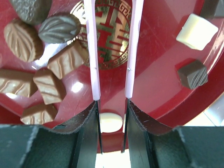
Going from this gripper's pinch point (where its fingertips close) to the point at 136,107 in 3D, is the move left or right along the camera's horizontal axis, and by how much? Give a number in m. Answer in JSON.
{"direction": "right", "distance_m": 0.020}

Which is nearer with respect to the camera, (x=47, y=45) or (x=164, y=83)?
(x=47, y=45)

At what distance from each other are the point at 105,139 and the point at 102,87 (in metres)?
0.084

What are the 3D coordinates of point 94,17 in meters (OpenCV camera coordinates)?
(-0.015, -0.053, 0.108)

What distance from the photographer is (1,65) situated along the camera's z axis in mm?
132

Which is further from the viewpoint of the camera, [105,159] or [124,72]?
[105,159]

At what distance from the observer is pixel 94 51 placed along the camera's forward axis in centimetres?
11.2

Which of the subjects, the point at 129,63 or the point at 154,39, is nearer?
the point at 129,63

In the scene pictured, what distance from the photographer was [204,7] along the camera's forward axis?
0.416 ft

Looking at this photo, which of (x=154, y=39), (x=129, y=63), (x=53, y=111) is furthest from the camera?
(x=53, y=111)

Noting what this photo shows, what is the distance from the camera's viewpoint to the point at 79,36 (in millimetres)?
128

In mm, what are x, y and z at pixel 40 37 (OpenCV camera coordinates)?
(-60, -39, 112)

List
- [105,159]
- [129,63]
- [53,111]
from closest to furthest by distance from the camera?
[129,63] < [53,111] < [105,159]

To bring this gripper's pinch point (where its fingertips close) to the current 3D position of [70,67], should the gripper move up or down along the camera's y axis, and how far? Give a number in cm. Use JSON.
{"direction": "up", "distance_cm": 3.3}

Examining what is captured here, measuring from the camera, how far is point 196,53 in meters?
0.156

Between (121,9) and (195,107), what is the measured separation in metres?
0.149

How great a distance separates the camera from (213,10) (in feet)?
0.397

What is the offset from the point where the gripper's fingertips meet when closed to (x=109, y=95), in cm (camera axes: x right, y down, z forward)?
(-0.4, -0.3, 2.0)

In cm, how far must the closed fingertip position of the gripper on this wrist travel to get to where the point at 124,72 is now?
3.4

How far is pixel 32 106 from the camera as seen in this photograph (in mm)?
159

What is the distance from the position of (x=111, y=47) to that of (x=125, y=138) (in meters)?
0.125

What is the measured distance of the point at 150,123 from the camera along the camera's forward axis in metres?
0.079

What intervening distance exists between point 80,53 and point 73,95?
57 millimetres

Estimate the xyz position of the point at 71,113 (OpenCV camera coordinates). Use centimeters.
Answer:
(-5.5, 3.7, 17.6)

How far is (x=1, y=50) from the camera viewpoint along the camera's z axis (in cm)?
12.6

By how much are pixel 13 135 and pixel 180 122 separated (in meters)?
0.192

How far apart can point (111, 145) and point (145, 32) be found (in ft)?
0.501
